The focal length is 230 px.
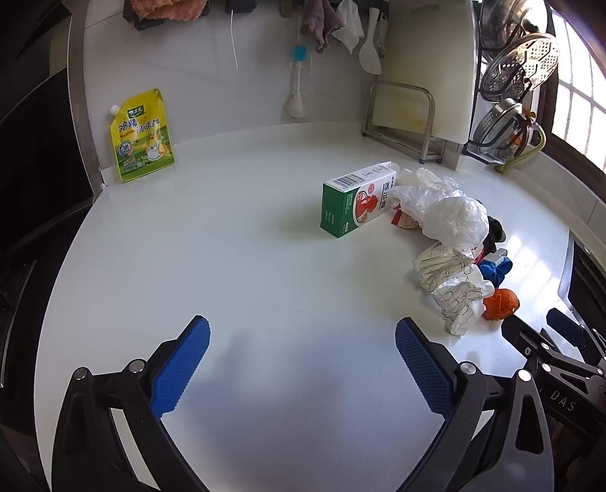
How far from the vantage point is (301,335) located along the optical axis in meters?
0.148

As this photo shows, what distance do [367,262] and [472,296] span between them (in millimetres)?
97

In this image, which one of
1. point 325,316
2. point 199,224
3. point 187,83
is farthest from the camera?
point 187,83

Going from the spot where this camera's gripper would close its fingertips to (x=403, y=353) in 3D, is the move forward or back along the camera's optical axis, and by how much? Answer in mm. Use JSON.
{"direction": "back", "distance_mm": 32}

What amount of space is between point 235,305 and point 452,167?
0.535 meters

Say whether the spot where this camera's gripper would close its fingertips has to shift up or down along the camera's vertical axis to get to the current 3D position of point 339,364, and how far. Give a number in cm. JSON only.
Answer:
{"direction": "down", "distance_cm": 3.5}

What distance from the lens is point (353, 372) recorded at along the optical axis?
0.422ft

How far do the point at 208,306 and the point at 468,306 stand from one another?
0.191 m

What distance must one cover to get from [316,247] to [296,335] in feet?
0.300

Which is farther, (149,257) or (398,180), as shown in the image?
(398,180)

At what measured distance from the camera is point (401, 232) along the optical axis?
0.238 metres

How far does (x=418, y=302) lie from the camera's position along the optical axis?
169 millimetres

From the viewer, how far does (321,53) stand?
386 millimetres

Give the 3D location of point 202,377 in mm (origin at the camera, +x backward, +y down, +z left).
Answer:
(-122, 78, 63)

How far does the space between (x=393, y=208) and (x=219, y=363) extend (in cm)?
25.5

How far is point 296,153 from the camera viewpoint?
42.4cm

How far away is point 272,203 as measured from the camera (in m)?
0.277

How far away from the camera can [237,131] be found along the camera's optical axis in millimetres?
446

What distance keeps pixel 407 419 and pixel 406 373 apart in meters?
0.032

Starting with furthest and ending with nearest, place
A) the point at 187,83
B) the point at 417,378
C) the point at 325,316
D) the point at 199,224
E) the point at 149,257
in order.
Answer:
the point at 187,83 → the point at 199,224 → the point at 149,257 → the point at 325,316 → the point at 417,378

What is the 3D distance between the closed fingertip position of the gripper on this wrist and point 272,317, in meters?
0.037

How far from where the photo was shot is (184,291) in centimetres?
17.2

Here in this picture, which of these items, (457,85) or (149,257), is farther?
(457,85)

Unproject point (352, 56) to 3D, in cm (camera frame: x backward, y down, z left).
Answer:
(-40.6, -48.2, -12.0)

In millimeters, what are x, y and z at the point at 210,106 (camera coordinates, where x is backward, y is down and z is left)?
(-387, -307, 193)

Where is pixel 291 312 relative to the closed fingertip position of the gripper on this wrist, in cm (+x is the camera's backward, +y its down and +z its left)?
(-3.2, 0.7, 0.8)

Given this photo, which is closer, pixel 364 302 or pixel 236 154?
pixel 364 302
